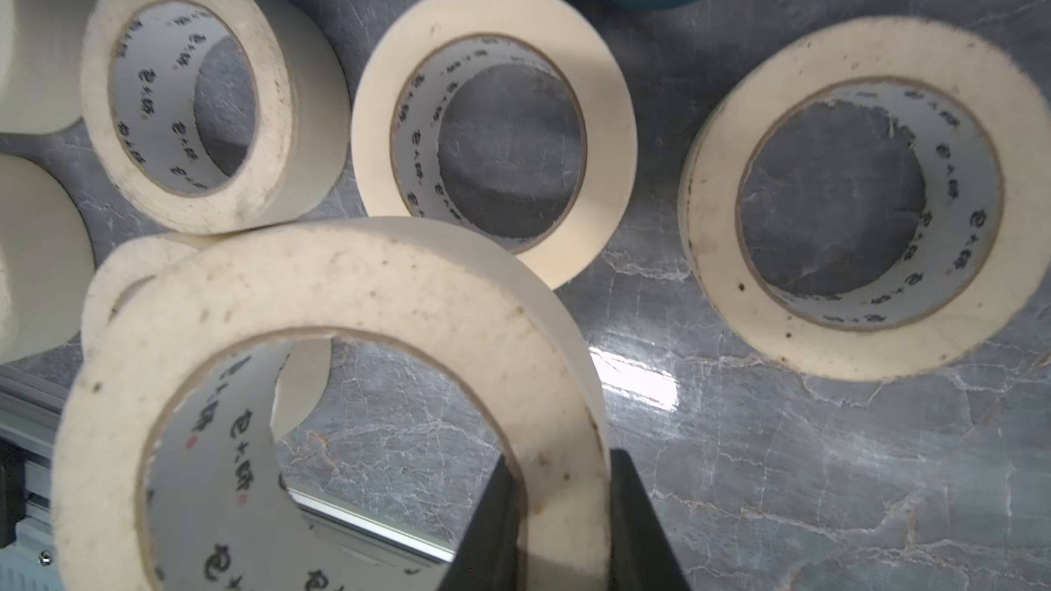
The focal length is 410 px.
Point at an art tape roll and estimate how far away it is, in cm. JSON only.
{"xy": [955, 95], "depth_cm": 13.1}
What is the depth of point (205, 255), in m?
0.075
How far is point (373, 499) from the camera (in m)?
0.239
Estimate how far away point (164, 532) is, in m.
0.084
